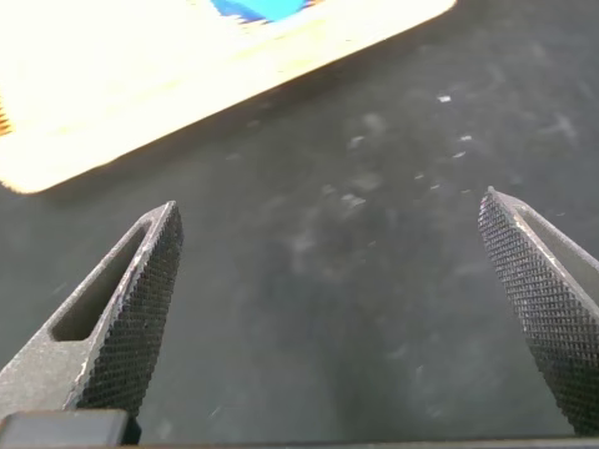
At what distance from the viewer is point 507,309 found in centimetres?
29.1

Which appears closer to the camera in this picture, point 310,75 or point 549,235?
point 549,235

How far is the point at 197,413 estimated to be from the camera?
278 mm

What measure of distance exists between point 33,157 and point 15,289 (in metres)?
0.103

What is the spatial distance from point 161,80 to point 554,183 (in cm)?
29.8

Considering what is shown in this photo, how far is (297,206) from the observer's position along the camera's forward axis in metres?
0.308

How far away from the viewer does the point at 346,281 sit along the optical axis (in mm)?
296

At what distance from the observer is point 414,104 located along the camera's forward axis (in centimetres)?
32.5

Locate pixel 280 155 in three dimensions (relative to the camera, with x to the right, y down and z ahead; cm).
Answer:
(-1.5, -5.4, 31.7)

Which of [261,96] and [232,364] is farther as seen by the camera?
[261,96]

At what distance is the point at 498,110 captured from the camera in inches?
12.75

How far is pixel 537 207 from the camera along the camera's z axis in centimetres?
30.7

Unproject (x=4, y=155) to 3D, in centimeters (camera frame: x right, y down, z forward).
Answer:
(-18.7, -4.4, 25.3)

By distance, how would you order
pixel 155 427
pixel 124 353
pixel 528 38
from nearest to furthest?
pixel 124 353
pixel 155 427
pixel 528 38

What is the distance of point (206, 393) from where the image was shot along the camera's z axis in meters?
0.281

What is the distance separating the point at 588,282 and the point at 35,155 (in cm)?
30.7

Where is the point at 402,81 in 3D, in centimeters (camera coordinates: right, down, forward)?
(8.4, -11.7, 32.9)

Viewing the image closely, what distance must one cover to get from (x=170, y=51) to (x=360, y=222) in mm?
204

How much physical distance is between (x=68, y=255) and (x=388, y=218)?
0.244m

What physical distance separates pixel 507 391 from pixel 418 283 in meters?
0.094

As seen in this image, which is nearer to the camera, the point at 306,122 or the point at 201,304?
the point at 201,304

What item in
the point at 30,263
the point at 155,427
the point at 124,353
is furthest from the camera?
the point at 30,263

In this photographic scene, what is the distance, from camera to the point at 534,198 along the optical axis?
0.309 metres
